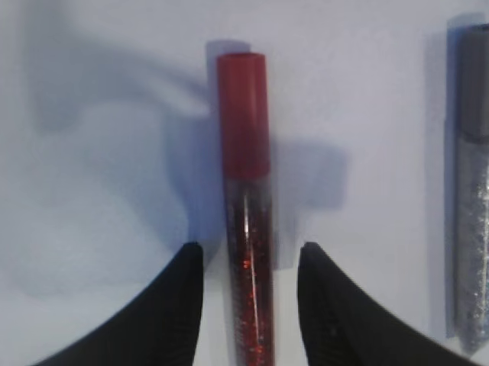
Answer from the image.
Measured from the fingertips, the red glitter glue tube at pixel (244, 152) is 4 centimetres away.
